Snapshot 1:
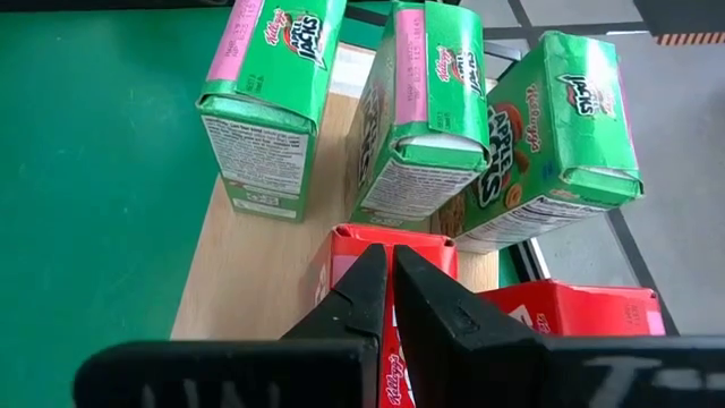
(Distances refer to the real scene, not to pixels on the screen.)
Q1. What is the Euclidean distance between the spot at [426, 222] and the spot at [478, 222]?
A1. 5.7 cm

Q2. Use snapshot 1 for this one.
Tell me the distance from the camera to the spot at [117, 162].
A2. 36.7 cm

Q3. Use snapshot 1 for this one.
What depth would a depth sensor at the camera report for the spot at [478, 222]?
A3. 19.2 cm

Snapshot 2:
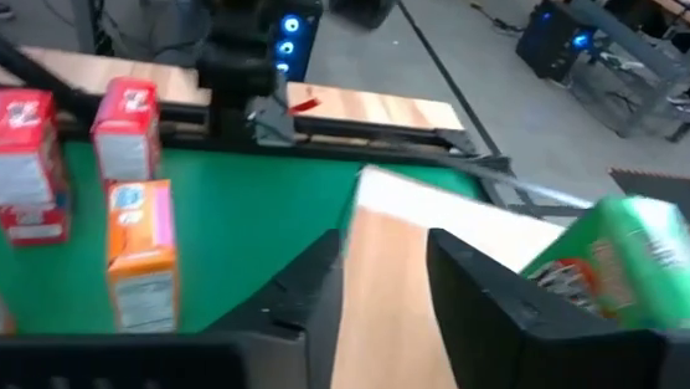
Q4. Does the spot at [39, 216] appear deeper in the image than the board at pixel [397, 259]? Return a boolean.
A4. true

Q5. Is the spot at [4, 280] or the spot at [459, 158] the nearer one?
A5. the spot at [4, 280]

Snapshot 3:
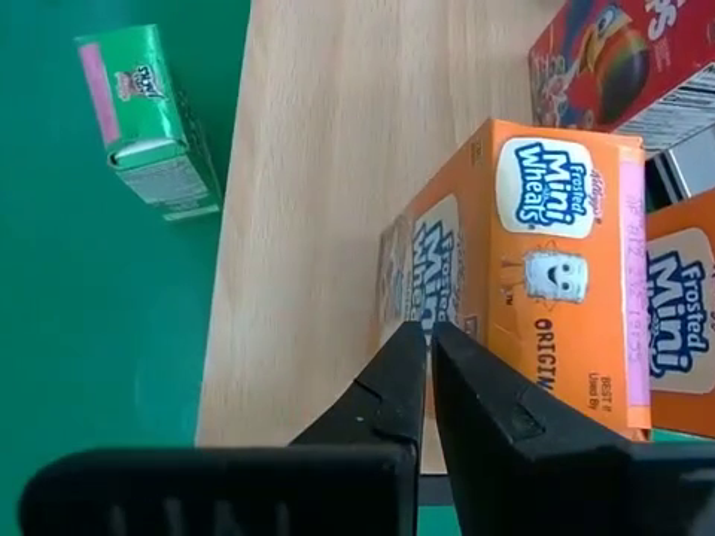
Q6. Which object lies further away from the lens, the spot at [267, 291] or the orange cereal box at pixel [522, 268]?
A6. the spot at [267, 291]

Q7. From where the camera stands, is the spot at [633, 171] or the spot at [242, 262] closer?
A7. the spot at [633, 171]

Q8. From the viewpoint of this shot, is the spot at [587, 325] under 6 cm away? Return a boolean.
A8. false

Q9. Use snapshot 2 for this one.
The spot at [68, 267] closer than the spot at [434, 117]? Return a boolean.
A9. true

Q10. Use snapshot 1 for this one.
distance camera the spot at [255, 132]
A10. 12.7 cm

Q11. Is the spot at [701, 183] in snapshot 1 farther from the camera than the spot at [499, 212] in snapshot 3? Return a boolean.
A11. true

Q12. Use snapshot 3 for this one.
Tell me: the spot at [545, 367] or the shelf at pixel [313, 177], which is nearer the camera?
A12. the spot at [545, 367]

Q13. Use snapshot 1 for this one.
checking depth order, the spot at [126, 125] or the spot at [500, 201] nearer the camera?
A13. the spot at [500, 201]

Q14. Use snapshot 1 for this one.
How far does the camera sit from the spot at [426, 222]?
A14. 24.6 cm

